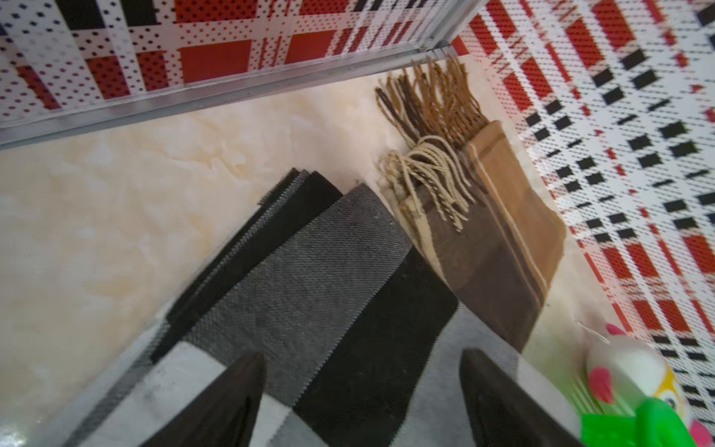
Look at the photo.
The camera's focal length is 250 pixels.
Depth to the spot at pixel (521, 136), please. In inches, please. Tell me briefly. 19.3 inches, roughly.
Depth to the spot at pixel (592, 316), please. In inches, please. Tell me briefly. 17.1 inches, roughly.
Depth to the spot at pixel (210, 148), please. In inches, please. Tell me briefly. 7.8 inches, roughly.
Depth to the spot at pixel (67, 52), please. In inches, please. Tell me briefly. 6.7 inches, roughly.
